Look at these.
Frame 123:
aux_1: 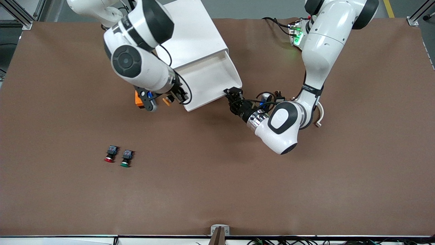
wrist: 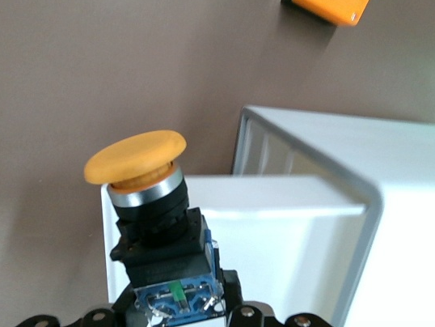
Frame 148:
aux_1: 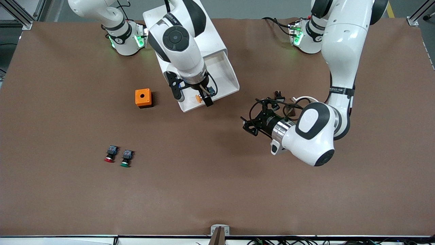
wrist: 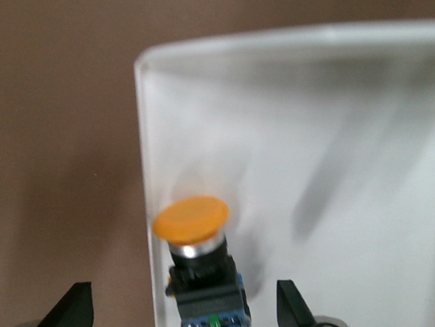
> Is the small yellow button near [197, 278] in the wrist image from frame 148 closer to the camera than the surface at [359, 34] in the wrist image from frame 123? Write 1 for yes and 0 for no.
1
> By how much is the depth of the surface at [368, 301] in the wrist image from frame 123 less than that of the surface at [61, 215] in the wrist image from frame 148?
14.2 cm
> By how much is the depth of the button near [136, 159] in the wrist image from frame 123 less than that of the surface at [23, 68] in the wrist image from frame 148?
24.5 cm
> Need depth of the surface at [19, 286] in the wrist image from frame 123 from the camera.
47.1 cm
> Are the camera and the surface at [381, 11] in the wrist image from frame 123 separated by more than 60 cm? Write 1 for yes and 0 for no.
0
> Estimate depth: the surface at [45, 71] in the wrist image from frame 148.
35.7 cm
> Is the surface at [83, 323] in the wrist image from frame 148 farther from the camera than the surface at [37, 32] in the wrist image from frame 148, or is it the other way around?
the surface at [37, 32] in the wrist image from frame 148
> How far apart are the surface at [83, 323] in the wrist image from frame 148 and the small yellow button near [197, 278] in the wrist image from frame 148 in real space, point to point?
12.2 cm
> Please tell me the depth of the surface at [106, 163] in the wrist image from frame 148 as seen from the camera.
38.6 cm
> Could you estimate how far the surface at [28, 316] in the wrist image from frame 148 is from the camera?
43.7 cm
